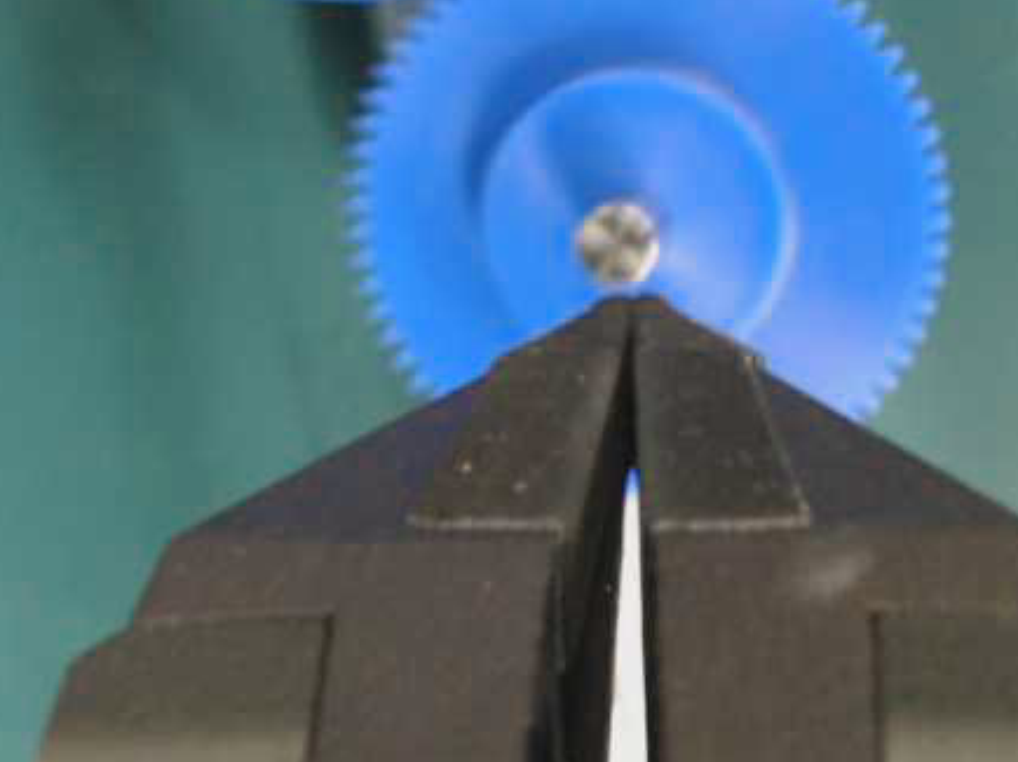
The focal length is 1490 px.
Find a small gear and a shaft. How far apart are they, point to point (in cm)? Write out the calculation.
Small gear: at (653, 172), depth ≈ 23.4 cm
Shaft: at (620, 242), depth ≈ 22.0 cm
Difference across the image ≈ 1.2 cm
Depth difference = 23.4 − 22.0 = 1.4 cm
Straight-line distance = √(difference across the image² + depth difference²) = √(1.2² + 1.4²) = 1.8 cm
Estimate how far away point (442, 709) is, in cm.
8.5
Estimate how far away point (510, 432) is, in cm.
11.6
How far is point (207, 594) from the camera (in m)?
0.089
